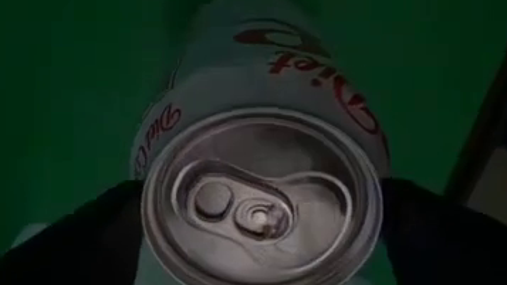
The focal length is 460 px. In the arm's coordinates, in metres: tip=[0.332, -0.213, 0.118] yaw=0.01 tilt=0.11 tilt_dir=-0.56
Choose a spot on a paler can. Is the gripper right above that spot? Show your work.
Paler can: pixel (262, 158)
Spot straight below the gripper: (256, 202)
Offset right in the picture ~ -0.001 m
Offset up in the picture ~ 0.015 m
Picture right, in the arm's axes = (cos(yaw), sin(yaw)) = (cos(0.01), sin(0.01)) = (1.000, 0.010)
Picture up, in the arm's axes = (-sin(yaw), cos(yaw)) = (-0.010, 1.000)
Move = offset right * picture right + offset up * picture up = -0.001 * (1.000, 0.010) + 0.015 * (-0.010, 1.000) = (-0.001, 0.015) m
Target = tip + move = (0.332, -0.213) + (-0.001, 0.015) = (0.331, -0.198) m
Distance to move = sqrt((-0.001)**2 + 0.015**2) = 0.015 m
Lined up (within 0.02 m)? 0.015 < 0.02, so yes
